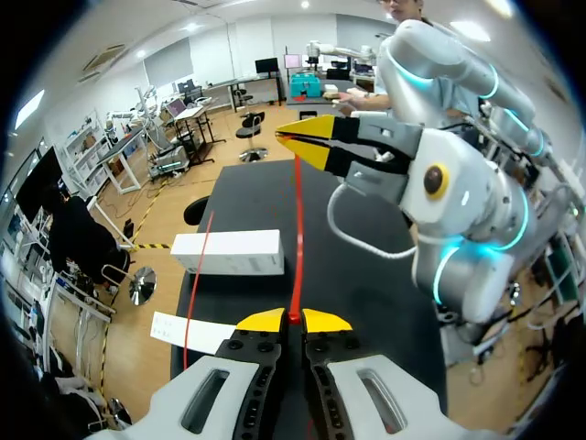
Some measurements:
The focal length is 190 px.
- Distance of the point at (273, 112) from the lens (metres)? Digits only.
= 3.56
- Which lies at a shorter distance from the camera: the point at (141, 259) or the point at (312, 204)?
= point at (312, 204)
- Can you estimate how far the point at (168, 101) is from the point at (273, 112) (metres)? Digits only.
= 3.10
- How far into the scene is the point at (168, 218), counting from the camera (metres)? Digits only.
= 1.75
